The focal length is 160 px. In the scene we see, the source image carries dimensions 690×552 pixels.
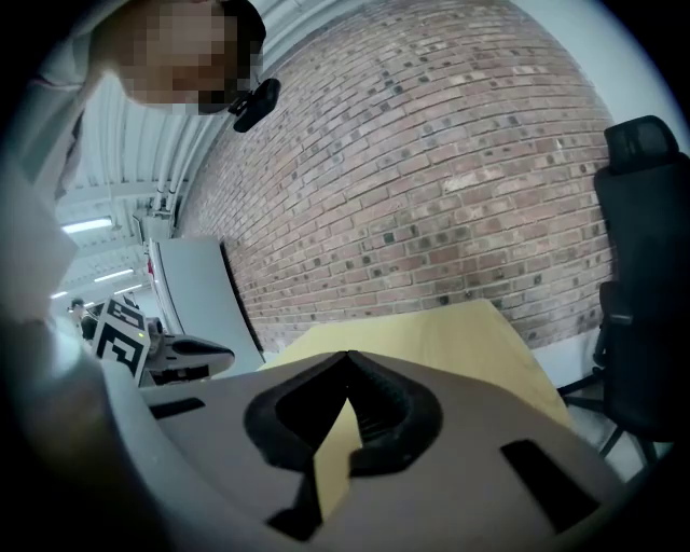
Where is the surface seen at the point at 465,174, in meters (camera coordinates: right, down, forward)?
(0.413, -0.335, 0.445)

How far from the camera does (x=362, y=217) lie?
0.66 meters

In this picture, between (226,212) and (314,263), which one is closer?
(314,263)

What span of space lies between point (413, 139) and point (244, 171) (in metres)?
1.11

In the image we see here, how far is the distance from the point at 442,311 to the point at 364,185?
0.54m

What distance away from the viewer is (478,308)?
1.095ft

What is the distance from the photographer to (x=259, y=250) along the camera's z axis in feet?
3.34

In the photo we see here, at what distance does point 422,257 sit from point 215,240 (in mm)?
1560

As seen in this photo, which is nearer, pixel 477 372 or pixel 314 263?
pixel 477 372

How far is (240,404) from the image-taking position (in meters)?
0.04

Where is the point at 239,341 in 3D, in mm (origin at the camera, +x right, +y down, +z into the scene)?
(-910, 609, 1155)

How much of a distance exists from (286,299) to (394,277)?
69.8 cm

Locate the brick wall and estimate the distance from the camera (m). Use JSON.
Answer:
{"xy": [453, 173], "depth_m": 0.463}

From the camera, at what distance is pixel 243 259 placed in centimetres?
113.9

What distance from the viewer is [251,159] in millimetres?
882

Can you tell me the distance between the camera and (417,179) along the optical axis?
1.723 ft

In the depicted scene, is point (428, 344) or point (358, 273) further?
point (358, 273)

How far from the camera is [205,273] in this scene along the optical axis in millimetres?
1043
